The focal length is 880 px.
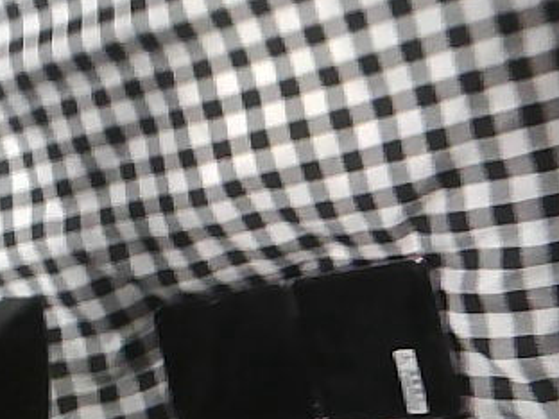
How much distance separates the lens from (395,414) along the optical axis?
1.403 feet

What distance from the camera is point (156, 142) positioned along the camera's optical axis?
1.448 feet

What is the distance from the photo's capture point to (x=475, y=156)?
0.37 m

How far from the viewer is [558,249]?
1.196 feet

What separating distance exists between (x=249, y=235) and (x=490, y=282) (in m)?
0.12

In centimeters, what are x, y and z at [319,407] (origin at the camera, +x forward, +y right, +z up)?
(45.3, 2.1, -9.8)

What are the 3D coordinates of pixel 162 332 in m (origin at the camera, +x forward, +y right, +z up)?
(0.489, -0.061, -0.065)

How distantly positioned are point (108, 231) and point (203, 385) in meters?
0.10

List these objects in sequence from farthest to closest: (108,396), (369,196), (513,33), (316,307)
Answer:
(108,396), (316,307), (369,196), (513,33)

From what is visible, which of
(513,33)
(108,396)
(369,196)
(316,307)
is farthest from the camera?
(108,396)

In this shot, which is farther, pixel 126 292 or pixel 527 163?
pixel 126 292

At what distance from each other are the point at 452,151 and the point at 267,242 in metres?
0.11

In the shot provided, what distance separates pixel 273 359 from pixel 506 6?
214 millimetres

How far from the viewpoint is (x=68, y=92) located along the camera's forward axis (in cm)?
46.2

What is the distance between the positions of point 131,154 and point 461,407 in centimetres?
19.9

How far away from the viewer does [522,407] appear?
1.256ft

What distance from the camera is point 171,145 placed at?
0.44 metres

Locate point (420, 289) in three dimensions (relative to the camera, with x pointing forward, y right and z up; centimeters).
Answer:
(40.7, 6.5, -3.7)

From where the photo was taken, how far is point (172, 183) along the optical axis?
442 millimetres

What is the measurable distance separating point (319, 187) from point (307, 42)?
0.217 ft

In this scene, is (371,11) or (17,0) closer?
(371,11)

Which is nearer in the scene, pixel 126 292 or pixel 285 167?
pixel 285 167

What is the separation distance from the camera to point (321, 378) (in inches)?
17.66
